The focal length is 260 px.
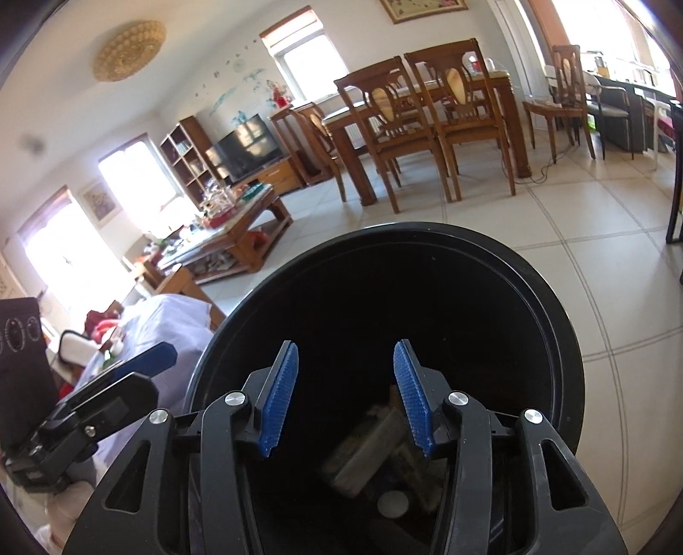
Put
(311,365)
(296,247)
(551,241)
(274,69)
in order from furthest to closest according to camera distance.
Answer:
(274,69) > (296,247) > (551,241) > (311,365)

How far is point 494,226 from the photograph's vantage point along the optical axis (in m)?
1.241

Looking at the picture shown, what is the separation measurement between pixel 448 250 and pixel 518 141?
1.793 m

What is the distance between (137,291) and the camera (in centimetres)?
289.1

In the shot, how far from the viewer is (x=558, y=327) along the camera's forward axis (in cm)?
10.7

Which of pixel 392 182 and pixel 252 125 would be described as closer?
pixel 392 182

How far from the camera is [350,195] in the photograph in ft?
7.782

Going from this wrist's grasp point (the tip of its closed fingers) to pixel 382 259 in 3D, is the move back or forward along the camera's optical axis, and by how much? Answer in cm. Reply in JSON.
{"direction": "forward", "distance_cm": 10.3}

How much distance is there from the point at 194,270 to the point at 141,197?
214.3 centimetres

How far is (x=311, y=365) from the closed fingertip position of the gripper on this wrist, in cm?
14.8

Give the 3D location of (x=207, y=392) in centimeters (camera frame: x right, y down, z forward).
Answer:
(-12.0, 9.3, 19.9)

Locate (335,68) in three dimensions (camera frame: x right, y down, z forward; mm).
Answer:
(-100, -2777, 2506)

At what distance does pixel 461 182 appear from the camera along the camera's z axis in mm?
1708

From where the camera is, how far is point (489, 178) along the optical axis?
1.591 meters

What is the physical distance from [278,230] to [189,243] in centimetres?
88.2

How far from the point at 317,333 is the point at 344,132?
6.214ft

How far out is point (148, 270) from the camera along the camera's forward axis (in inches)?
101.62

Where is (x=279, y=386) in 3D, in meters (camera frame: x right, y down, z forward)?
(-0.023, 0.036, 0.089)

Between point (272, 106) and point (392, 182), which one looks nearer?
point (392, 182)

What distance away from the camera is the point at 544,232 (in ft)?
3.424

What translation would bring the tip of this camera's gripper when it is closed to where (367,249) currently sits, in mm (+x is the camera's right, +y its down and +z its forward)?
(20, -70, 104)

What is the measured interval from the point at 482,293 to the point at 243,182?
152.82 inches

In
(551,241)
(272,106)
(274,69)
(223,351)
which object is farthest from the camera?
(272,106)

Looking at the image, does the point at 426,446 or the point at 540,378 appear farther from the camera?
the point at 540,378

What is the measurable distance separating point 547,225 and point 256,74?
3.807 metres

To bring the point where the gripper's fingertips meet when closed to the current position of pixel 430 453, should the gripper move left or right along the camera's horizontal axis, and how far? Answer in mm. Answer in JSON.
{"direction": "right", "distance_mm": 24}

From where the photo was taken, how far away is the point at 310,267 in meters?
0.246
